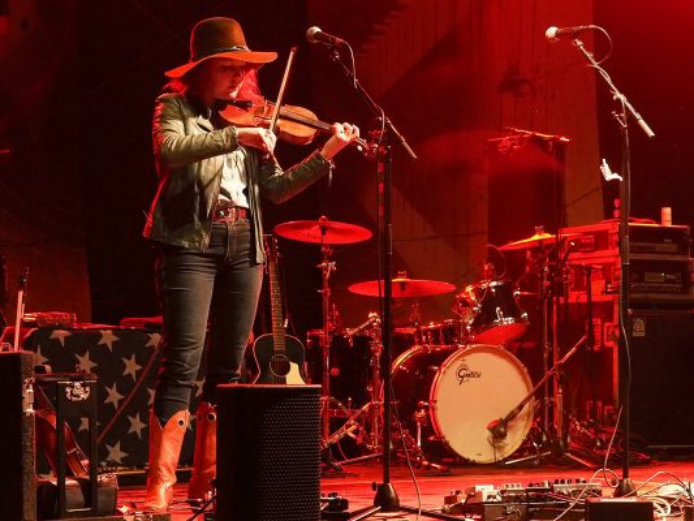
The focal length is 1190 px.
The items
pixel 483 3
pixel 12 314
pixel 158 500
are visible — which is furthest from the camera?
pixel 483 3

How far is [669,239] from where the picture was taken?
7.58 m

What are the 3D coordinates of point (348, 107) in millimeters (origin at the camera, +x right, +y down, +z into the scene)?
(9, -1041, 8109)

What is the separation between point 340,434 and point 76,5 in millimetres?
3040

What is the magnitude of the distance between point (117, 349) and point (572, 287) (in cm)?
312

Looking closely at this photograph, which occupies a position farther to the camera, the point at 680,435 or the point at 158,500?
the point at 680,435

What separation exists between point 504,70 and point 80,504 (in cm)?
528

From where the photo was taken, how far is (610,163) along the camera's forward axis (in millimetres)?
8476

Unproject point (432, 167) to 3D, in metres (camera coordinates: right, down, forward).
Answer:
(0.60, -0.65, 8.26)

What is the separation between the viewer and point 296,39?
8.01m

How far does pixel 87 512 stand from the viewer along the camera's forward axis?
3.87 meters

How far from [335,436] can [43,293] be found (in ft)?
6.32

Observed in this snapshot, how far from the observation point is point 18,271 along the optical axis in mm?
7021

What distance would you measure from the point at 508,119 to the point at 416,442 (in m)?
2.42

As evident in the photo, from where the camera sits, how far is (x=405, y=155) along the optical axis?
27.2ft

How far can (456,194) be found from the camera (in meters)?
8.24

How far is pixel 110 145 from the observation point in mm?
7341

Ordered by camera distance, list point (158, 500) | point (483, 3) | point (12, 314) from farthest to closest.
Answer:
1. point (483, 3)
2. point (12, 314)
3. point (158, 500)

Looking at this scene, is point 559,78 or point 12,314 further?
point 559,78

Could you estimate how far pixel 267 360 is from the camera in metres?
6.36

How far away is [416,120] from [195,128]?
428cm

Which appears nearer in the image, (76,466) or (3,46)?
(76,466)

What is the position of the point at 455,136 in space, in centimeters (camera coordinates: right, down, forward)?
(75, -86, 827)
